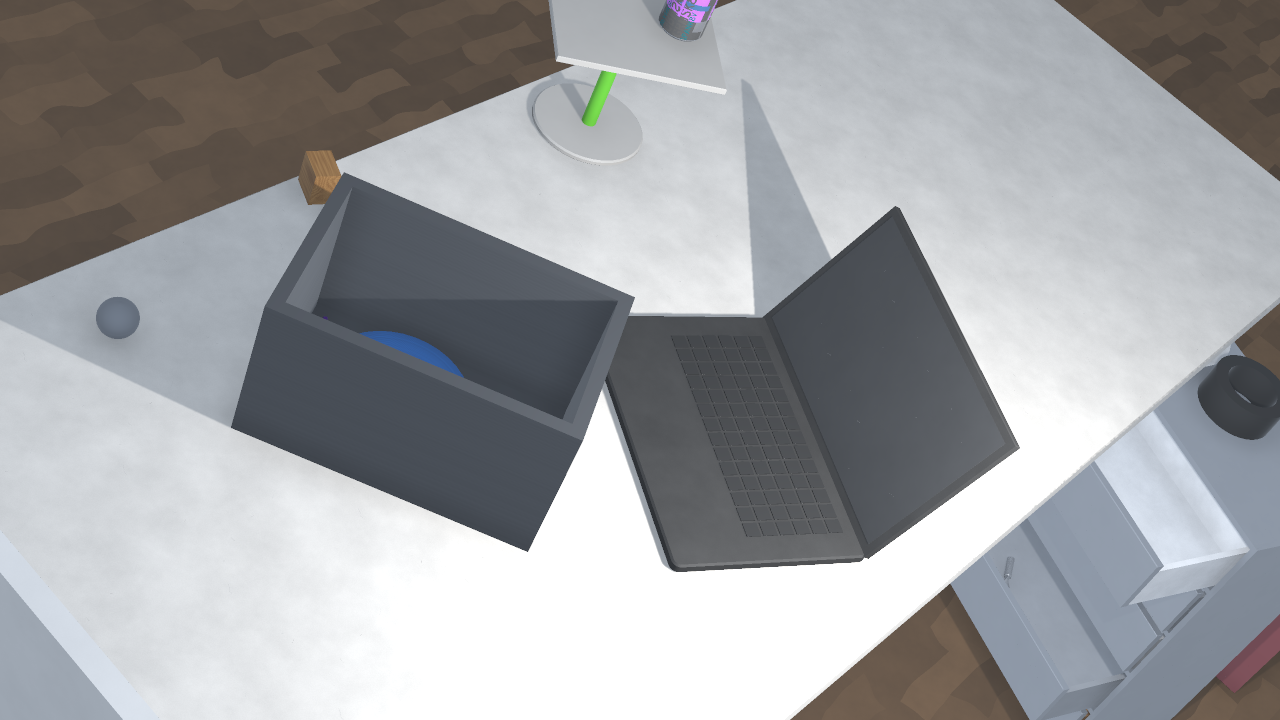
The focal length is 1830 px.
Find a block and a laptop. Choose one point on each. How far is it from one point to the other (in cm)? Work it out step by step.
Block: pixel (318, 176), depth ≈ 190.1 cm
Laptop: pixel (808, 415), depth ≈ 194.9 cm
Offset in the image plane ≈ 57.1 cm
Depth offset = 194.9 − 190.1 = 4.8 cm
Distance = √(offset in the image plane² + depth offset²) = √(57.1² + 4.8²) = 57.3 cm
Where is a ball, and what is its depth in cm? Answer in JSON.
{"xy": [117, 317], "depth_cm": 169.8}
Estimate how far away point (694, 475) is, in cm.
184.1
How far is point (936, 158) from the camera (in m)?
2.368
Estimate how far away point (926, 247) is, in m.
2.236
